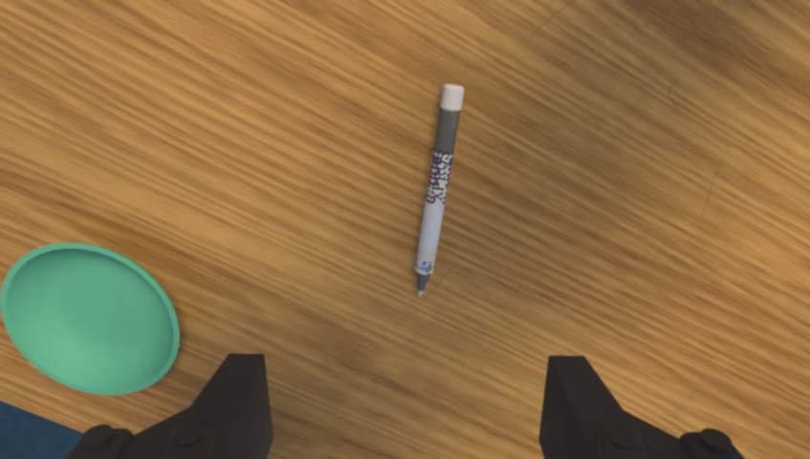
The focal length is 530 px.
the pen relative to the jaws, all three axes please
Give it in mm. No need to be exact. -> 15 to the right, then 10 up, then 138 forward
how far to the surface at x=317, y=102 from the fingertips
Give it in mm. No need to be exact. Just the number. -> 160
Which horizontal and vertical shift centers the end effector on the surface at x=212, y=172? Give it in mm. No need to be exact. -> 93 to the left, then 12 up
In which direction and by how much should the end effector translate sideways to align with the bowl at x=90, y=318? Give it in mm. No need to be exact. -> 168 to the left
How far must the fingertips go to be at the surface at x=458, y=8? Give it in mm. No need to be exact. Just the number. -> 170
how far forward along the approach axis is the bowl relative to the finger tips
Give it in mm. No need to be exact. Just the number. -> 148
